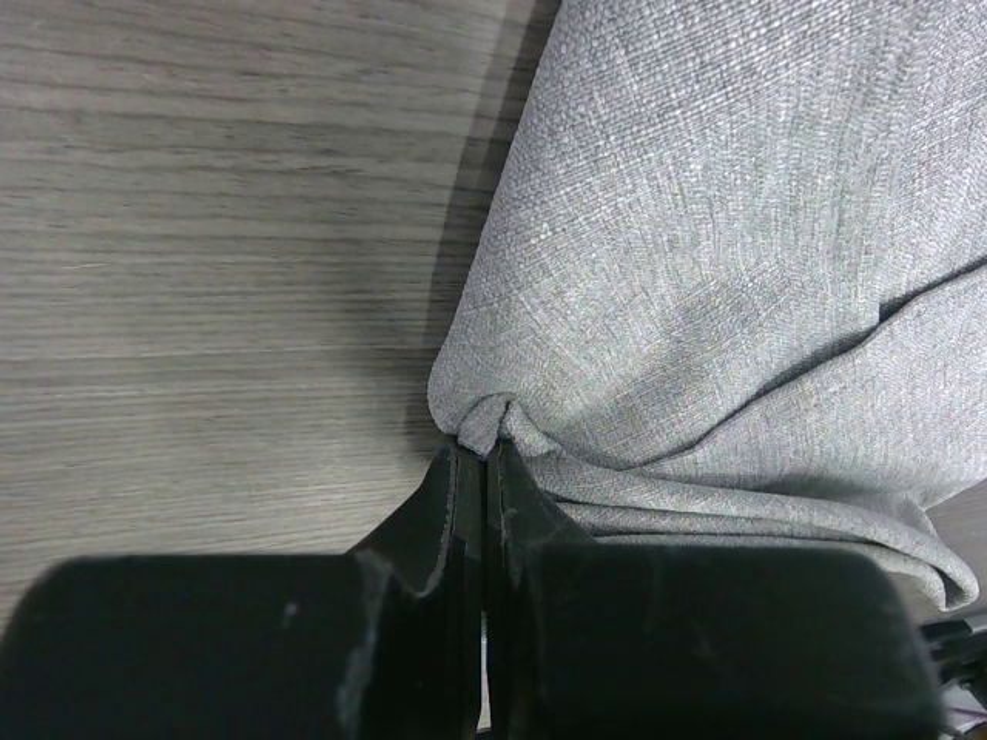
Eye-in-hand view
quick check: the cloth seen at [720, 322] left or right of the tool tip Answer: right
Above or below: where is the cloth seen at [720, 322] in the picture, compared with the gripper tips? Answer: above
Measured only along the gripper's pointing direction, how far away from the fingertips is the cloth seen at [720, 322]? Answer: 2.3 cm
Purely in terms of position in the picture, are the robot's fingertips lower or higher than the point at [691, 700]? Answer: higher
